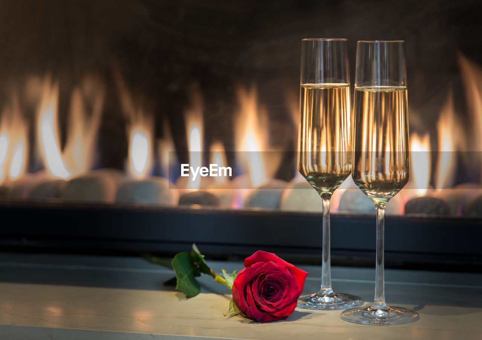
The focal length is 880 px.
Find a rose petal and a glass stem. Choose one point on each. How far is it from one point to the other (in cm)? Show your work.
Rose petal: at (276, 259), depth ≈ 78.7 cm
Glass stem: at (380, 262), depth ≈ 75.6 cm
Offset in the image plane ≈ 8.8 cm
Depth offset = 78.7 − 75.6 = 3.1 cm
Total distance = √(offset in the image plane² + depth offset²) = √(8.8² + 3.1²) = 9.3 cm
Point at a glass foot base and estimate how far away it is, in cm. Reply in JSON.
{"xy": [380, 316], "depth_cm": 77.1}
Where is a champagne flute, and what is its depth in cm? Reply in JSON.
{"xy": [380, 154], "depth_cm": 73.6}
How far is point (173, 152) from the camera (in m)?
1.01
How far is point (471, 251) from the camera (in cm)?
94.6
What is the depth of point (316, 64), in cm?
79.7
